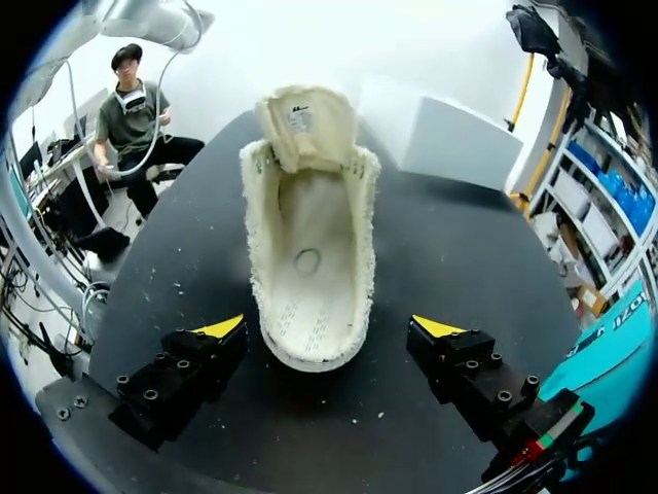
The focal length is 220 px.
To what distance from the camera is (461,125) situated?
0.917 feet

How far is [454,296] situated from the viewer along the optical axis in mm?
189

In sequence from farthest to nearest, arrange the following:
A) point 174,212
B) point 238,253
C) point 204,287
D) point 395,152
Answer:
1. point 395,152
2. point 174,212
3. point 238,253
4. point 204,287

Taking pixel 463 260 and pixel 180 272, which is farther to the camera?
pixel 463 260

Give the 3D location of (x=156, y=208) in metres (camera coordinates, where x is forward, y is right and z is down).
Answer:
(0.226, -0.240, -0.051)

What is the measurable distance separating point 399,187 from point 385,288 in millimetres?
183

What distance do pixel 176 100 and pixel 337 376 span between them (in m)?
1.880

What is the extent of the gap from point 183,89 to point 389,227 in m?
1.753

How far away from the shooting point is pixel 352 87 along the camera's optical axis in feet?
3.858

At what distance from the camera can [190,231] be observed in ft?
0.676

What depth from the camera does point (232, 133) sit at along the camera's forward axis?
0.416 metres

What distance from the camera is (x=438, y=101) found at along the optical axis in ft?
0.828

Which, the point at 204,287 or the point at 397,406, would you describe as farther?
the point at 204,287

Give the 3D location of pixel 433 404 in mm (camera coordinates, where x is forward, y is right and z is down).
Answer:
(120, 79, 123)

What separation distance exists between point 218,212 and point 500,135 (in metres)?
0.497

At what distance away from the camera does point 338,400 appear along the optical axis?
0.400 ft

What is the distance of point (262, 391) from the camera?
119 millimetres
